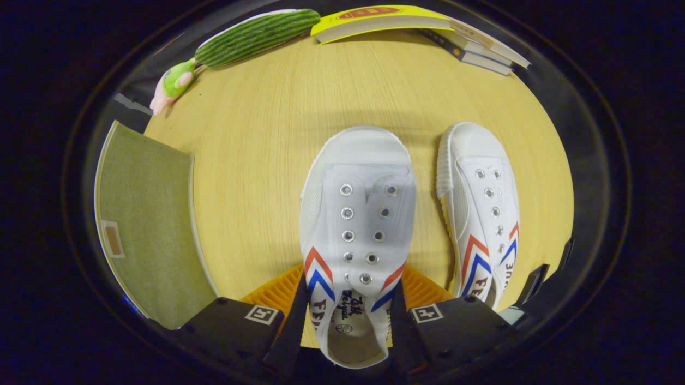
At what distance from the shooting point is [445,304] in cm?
5.9

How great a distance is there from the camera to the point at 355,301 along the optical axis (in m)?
0.107

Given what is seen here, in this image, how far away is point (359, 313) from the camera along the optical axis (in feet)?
0.344

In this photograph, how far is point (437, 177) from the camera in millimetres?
136

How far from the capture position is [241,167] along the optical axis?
0.542ft

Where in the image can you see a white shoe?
[356, 215]

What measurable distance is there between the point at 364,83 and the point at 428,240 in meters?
0.210

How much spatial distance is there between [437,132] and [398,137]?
0.044 meters

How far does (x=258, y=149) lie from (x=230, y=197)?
6.5 centimetres

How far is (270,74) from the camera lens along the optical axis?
0.199 metres

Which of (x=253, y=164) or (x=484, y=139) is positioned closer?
(x=484, y=139)

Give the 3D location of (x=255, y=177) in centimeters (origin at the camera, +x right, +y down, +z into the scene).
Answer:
(-8.7, -1.7, 16.0)

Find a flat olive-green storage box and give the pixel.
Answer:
(149, 232)

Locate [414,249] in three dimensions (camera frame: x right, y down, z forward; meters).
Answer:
(0.062, 0.056, 0.134)

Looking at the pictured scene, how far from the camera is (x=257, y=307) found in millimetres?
63

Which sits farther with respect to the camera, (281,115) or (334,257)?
(281,115)

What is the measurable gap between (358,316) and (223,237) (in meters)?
0.161

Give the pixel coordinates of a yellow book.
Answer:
[384,21]

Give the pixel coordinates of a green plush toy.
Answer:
(247,37)

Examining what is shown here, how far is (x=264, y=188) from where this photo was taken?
0.512 ft
